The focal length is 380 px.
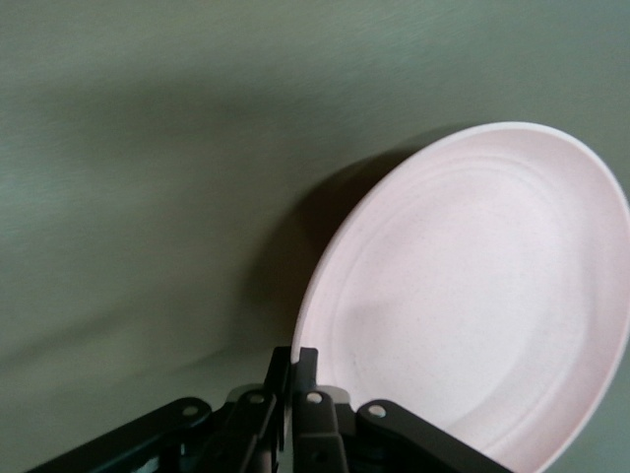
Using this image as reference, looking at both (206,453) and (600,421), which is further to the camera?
(600,421)

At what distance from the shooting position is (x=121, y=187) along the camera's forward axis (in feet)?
0.459

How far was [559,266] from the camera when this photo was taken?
210mm

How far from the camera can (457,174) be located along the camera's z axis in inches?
6.88

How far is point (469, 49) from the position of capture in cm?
18.0

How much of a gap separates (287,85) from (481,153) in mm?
91

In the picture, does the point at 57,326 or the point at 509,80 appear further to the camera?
the point at 509,80

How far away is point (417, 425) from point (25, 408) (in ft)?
0.480

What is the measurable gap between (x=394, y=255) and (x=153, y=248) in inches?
4.13

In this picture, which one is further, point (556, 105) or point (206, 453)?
point (556, 105)

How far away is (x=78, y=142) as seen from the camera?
0.132 meters

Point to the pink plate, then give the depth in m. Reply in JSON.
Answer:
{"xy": [472, 296], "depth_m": 0.202}

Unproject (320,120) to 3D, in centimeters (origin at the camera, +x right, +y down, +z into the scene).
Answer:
(0.1, -5.1, 16.2)

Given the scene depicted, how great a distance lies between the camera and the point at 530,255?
0.675 ft

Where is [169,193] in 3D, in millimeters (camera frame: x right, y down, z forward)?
(-57, -18, 147)

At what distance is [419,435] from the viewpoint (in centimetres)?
9.9

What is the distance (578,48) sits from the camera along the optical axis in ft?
0.672

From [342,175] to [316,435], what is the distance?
0.110 m
